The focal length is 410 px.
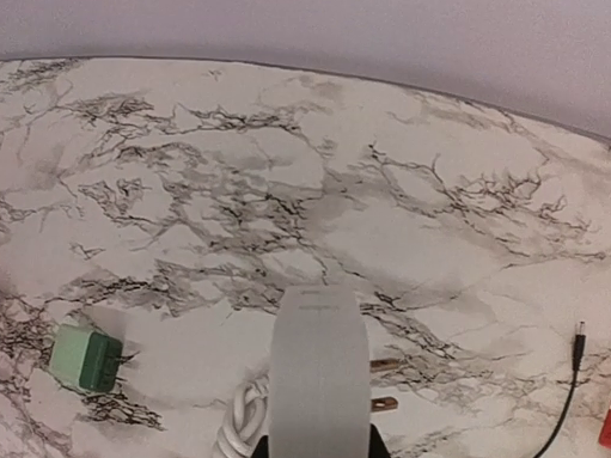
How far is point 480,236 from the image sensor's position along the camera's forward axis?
0.29 m

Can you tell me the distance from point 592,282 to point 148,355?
342 millimetres

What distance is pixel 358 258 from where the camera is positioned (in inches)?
11.44

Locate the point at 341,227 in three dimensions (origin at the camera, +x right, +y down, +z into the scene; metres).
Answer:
(0.026, -0.001, 0.301)

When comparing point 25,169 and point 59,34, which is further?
point 59,34

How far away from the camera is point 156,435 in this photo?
9.74 inches

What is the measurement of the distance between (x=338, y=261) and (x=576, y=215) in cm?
20.4

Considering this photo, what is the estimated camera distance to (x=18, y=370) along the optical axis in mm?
269

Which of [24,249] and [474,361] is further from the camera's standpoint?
[24,249]

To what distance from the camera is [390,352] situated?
263 millimetres

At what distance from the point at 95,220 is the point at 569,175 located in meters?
0.41

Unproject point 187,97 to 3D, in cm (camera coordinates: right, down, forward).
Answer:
(-11.1, -12.4, 36.4)

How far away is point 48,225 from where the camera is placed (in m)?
0.32

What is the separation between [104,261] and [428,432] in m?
0.27

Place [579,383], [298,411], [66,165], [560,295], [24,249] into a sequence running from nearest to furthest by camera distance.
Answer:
[298,411]
[579,383]
[560,295]
[24,249]
[66,165]

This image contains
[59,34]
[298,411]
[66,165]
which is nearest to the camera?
[298,411]

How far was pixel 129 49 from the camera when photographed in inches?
15.75

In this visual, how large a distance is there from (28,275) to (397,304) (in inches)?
12.04

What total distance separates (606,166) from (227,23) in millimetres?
375

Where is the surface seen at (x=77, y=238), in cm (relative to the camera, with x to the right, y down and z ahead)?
(-19.3, 0.7, 31.3)

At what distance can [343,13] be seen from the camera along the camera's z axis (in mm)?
311

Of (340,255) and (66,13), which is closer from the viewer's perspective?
(340,255)

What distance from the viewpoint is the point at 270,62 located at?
1.251 feet
